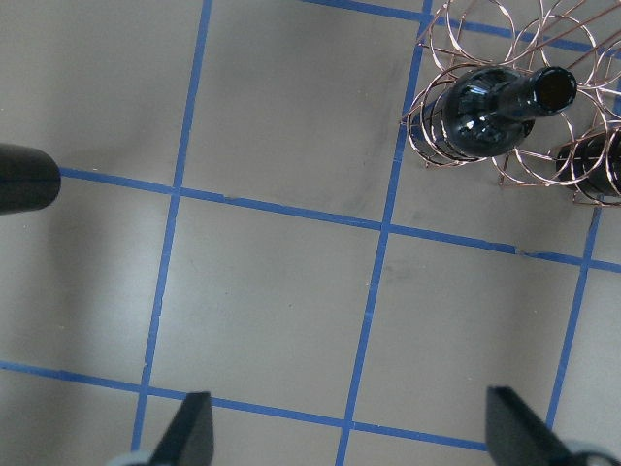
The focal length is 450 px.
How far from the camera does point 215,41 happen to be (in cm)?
50.3

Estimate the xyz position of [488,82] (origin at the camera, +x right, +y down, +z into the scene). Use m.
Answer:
(0.127, -0.109, 0.331)

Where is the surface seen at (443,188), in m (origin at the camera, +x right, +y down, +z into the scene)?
(0.147, -0.047, 0.515)

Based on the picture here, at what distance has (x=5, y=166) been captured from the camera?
0.376m

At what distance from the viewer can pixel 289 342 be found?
0.527 metres

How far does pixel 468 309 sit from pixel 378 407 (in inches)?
6.18

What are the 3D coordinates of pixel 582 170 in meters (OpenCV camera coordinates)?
(0.268, -0.060, 0.449)

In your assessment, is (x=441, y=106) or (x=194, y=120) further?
(x=194, y=120)

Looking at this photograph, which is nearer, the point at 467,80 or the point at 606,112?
the point at 467,80

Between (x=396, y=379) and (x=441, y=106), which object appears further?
(x=396, y=379)

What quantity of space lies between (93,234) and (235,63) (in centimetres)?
25.5

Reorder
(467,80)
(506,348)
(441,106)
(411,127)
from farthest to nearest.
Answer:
(506,348) > (411,127) > (441,106) > (467,80)

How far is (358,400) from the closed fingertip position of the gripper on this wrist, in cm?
40.1

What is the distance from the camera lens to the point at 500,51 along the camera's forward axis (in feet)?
1.658

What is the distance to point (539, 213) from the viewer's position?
1.697 feet

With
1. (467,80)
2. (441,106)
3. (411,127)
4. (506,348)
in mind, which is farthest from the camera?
(506,348)

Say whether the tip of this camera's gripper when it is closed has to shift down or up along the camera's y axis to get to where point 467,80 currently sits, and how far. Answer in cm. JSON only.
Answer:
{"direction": "up", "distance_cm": 17.5}

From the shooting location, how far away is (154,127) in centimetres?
50.9

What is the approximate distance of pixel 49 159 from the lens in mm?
455

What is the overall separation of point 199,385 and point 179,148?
279 mm

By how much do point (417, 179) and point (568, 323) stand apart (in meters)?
0.247

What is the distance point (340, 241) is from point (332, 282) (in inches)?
1.95

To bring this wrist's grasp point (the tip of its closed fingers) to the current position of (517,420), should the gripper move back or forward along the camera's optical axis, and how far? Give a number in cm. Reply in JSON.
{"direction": "back", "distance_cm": 3.7}

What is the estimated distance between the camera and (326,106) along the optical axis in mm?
508

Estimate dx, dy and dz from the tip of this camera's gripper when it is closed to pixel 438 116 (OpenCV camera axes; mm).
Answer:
(93, -156, 221)

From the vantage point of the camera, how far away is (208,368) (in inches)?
20.83

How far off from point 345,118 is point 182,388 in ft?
1.209
